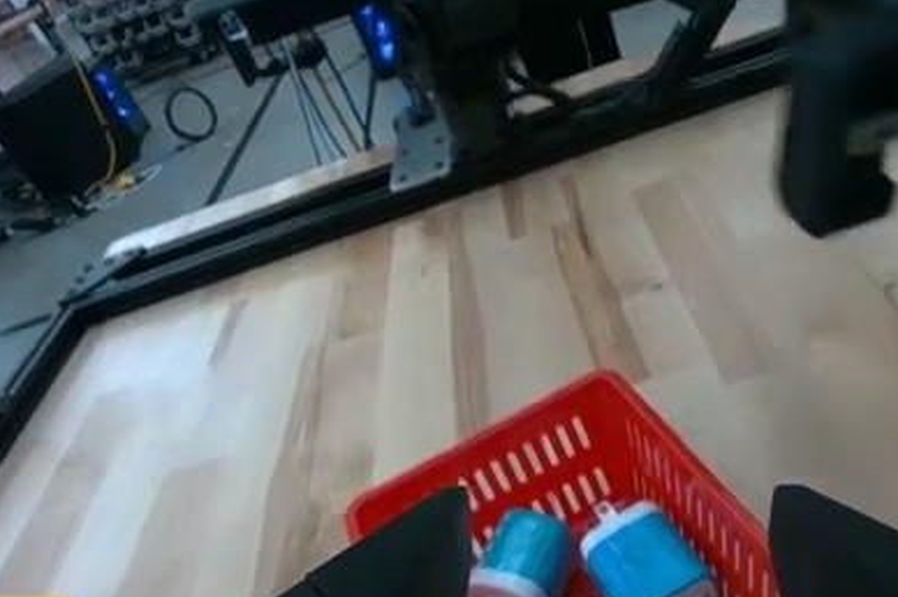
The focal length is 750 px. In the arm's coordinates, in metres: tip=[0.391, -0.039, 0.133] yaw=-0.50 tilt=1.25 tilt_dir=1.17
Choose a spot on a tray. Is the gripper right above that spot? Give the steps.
Tray: at (503, 459)
Where the gripper would land: below the picture
Error right in the picture: about -0.064 m
Error up in the picture: about 0.130 m
Picture right, in the arm's axes = (cos(yaw), sin(yaw)) = (cos(-0.50), sin(-0.50)) = (0.878, -0.479)
Picture up, in the arm's axes = (-sin(yaw), cos(yaw)) = (0.479, 0.878)
Move = error right * picture right + error up * picture up = -0.064 * (0.878, -0.479) + 0.130 * (0.479, 0.878) = (0.006, 0.145) m
Goal = tip + move = (0.391, -0.039) + (0.006, 0.145) = (0.397, 0.106) m
Length of the move = sqrt(0.006^2 + 0.145^2) = 0.145 m
Lined up (within 0.02 m)? 0.145 >= 0.02, so no
